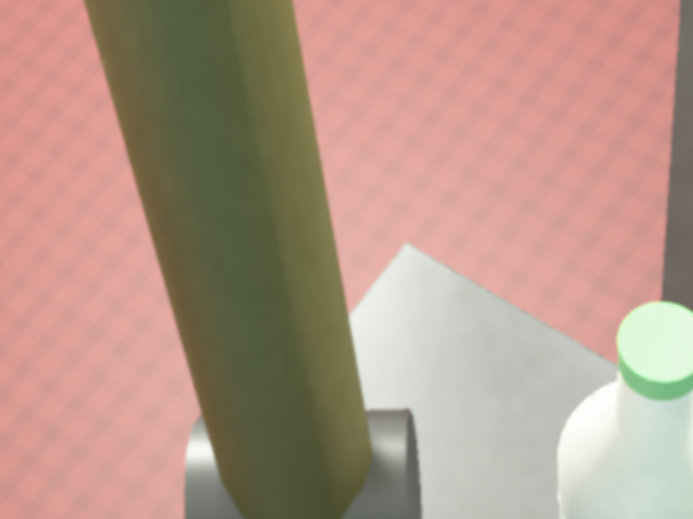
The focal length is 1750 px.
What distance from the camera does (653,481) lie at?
0.679 meters

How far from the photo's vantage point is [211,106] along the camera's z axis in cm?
51.7

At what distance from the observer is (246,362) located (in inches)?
23.93

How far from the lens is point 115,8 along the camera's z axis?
19.48 inches

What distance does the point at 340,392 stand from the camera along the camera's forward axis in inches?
25.22

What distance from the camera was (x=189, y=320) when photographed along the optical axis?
0.603 m
